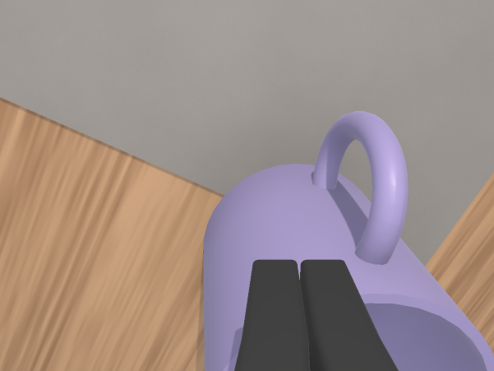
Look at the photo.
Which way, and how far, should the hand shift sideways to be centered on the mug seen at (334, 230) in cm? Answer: Right by 1.7 centimetres
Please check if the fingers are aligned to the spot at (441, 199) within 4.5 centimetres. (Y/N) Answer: N
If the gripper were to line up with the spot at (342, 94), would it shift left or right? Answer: Right
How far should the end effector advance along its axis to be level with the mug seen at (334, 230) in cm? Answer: Approx. 4.9 centimetres
